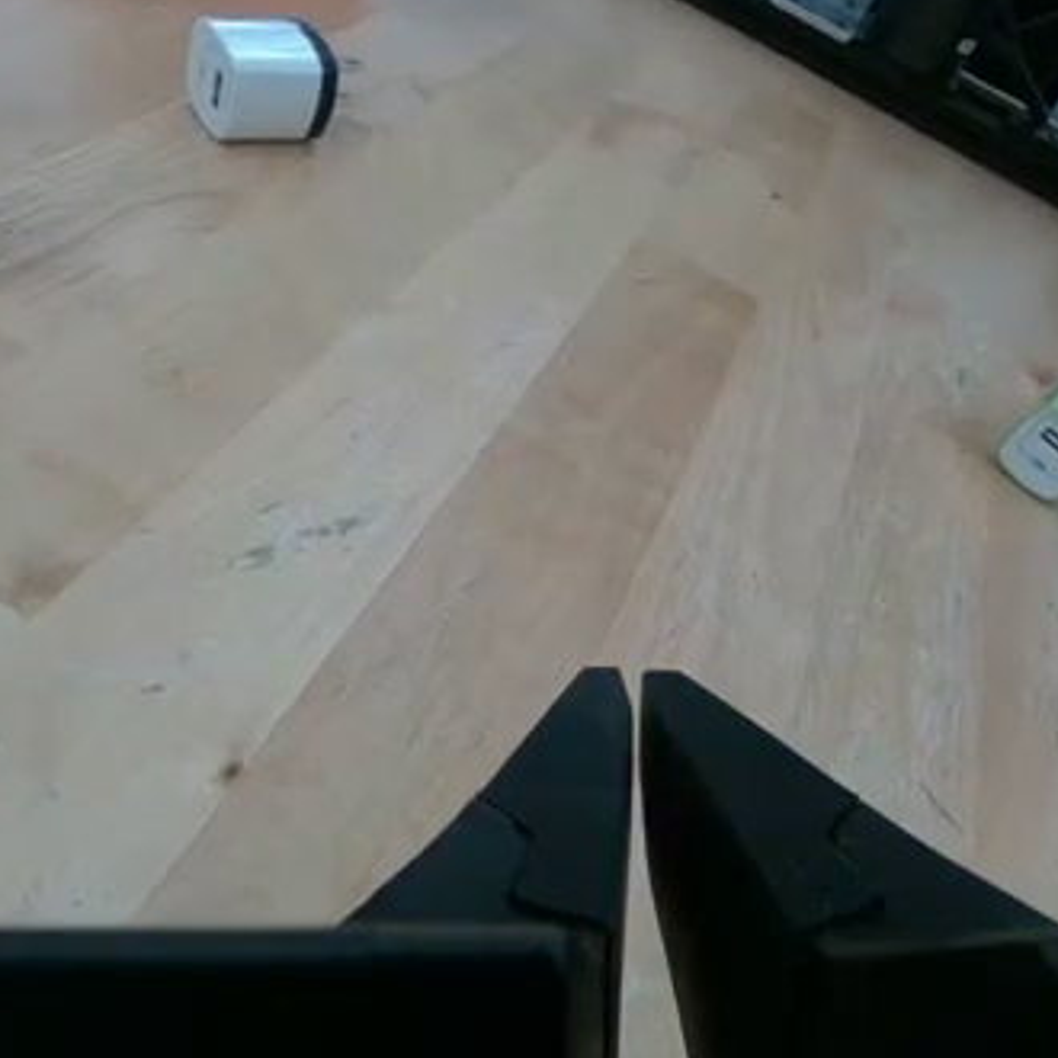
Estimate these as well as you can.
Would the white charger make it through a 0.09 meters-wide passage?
Yes

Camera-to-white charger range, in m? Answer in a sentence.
It's about 0.295 meters away.

